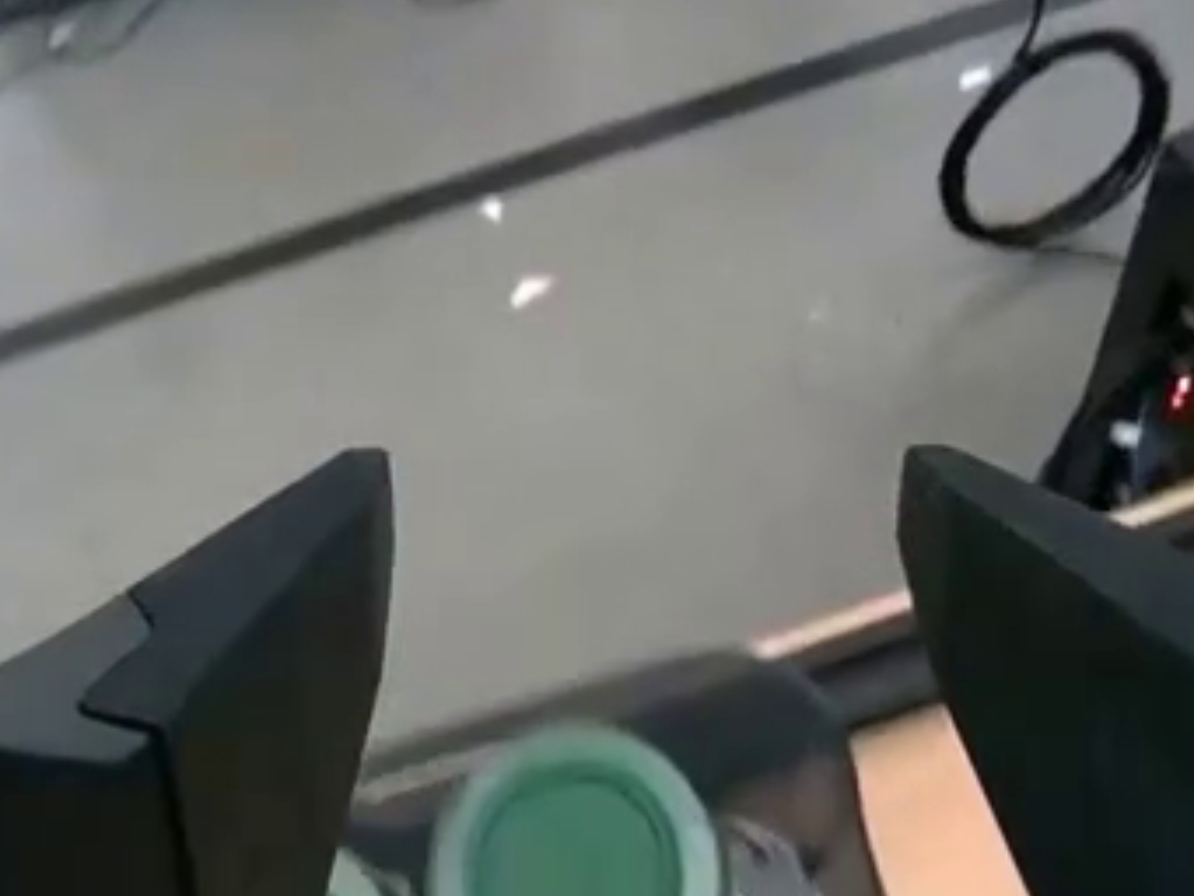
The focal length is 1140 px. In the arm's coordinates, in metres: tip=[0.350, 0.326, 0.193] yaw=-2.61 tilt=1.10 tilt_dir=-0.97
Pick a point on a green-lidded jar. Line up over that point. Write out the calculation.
Green-lidded jar: at (575, 845)
Going straight down, the gripper lands at: (676, 820)
Gap right in the picture: about -0.016 m
Gap up in the picture: about -0.003 m
Picture right, in the arm's axes = (cos(yaw), sin(yaw)) = (cos(-2.61), sin(-2.61)) = (-0.862, -0.507)
Picture up, in the arm's axes = (-sin(yaw), cos(yaw)) = (0.507, -0.862)
Move = gap right * picture right + gap up * picture up = -0.016 * (-0.862, -0.507) + (-0.003) * (0.507, -0.862) = (0.012, 0.011) m
New position = tip + move = (0.350, 0.326) + (0.012, 0.011) = (0.362, 0.337) m
Distance to move = sqrt(0.012^2 + 0.011^2) = 0.016 m
Lined up before the move (within 0.02 m)? 0.016 < 0.02, so yes
